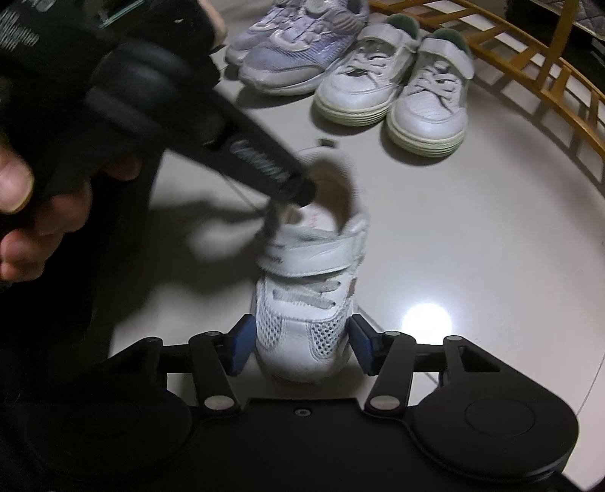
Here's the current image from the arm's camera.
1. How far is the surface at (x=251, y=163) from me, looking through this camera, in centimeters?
Somewhere near 8.2 cm.
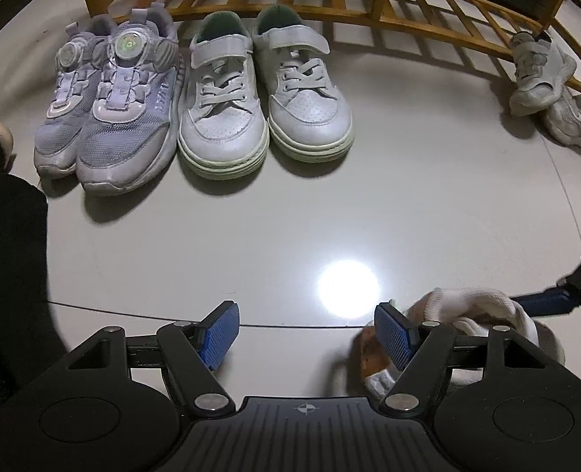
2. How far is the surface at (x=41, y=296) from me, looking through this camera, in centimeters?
Somewhere near 20.8 cm.
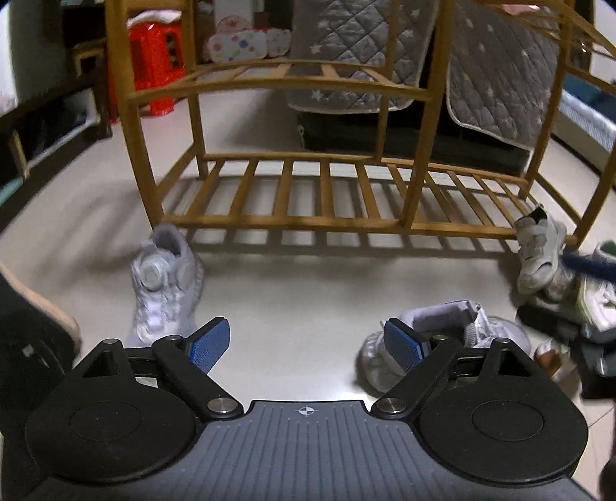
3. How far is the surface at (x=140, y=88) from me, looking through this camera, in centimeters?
Somewhere near 92.7 cm.
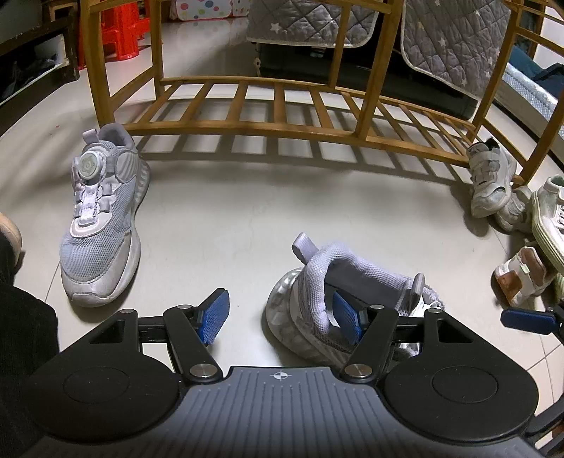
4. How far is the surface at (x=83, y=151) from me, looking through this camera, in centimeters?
Somewhere near 19.6 cm.
